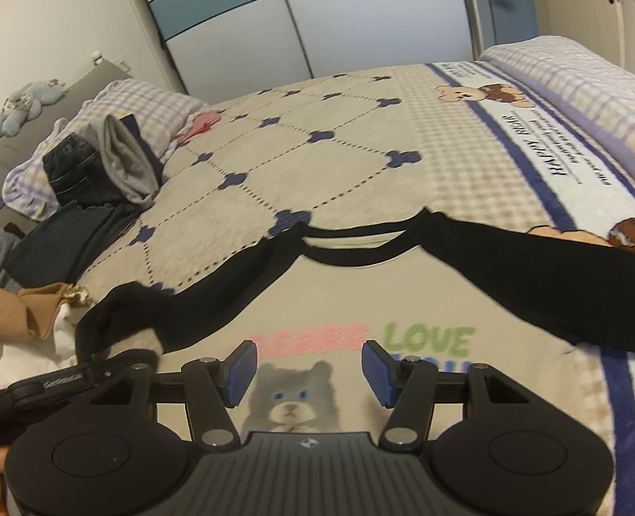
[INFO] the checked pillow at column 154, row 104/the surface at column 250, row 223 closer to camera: The surface at column 250, row 223
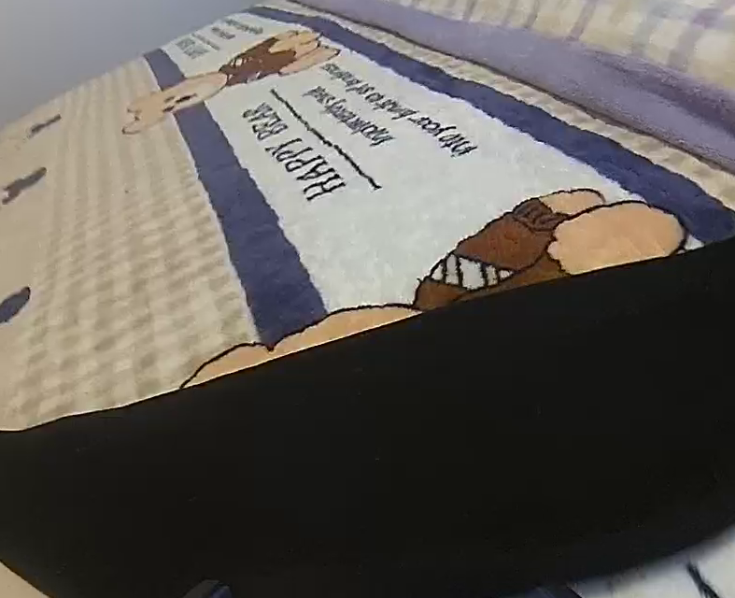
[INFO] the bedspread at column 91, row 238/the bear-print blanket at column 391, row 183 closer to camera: The bear-print blanket
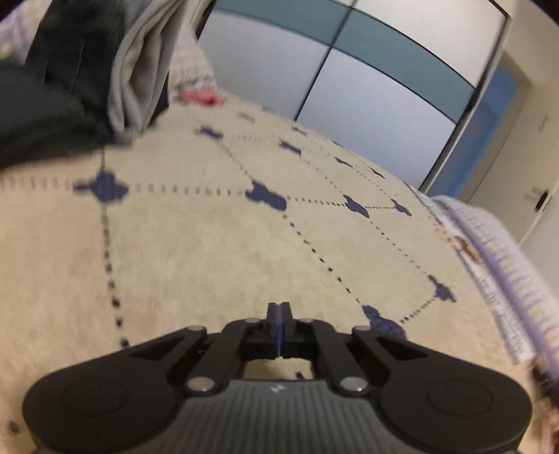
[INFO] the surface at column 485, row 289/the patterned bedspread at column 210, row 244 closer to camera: The patterned bedspread at column 210, row 244
